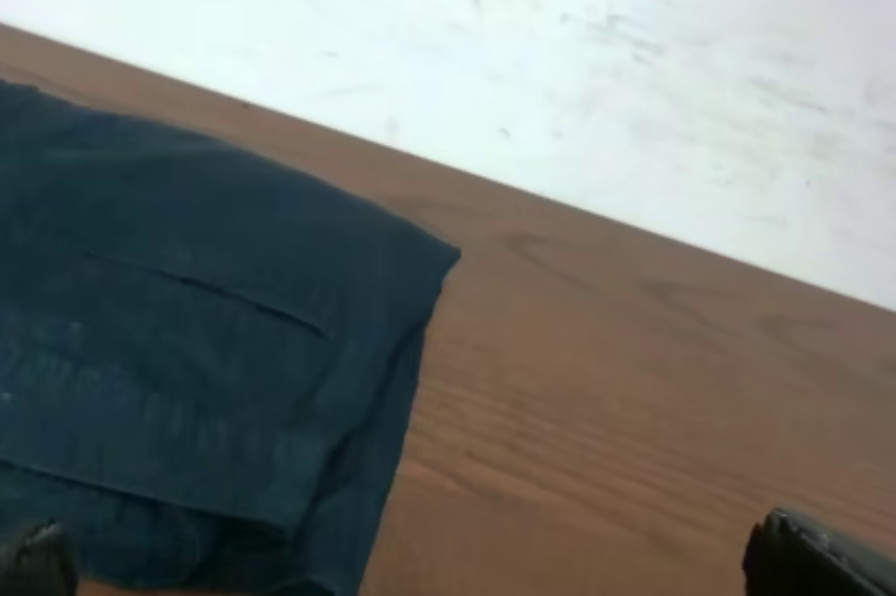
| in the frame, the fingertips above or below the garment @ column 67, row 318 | Below. |
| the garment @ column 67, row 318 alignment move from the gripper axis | 131 millimetres to the left, 55 millimetres down. |
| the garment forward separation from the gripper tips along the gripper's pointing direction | 169 millimetres. |
